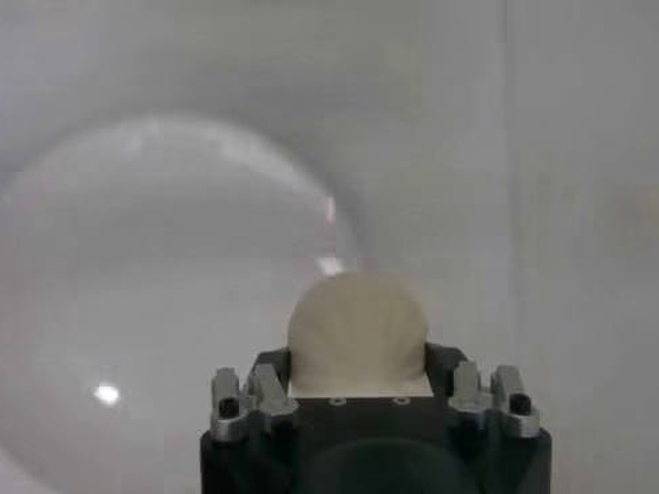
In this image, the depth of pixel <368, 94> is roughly 43.7 cm.
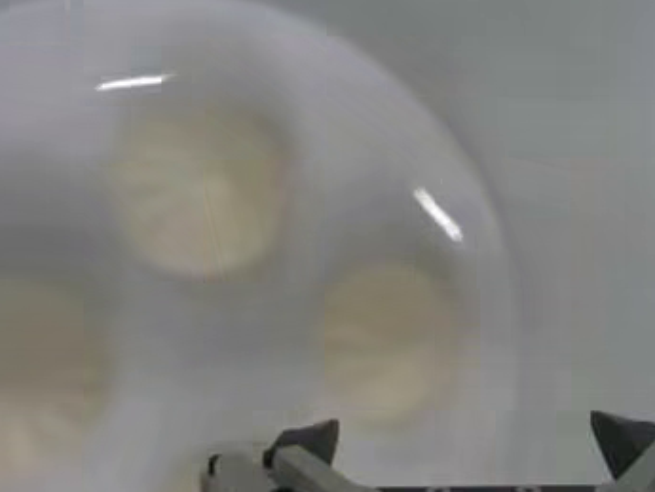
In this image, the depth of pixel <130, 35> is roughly 29.1 cm.
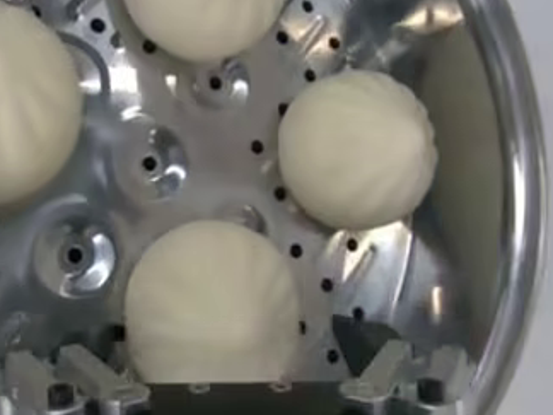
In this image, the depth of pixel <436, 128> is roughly 27.1 cm.
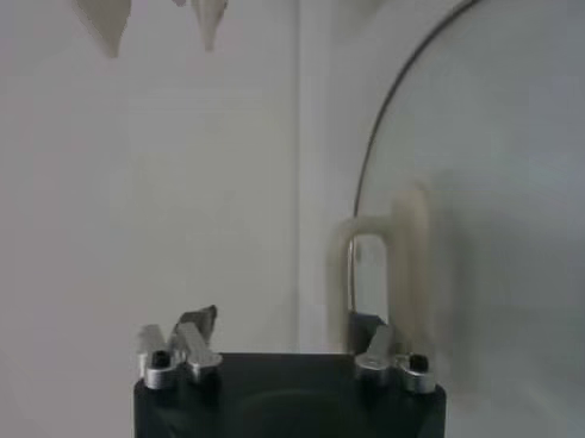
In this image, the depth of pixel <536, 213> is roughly 16.5 cm.
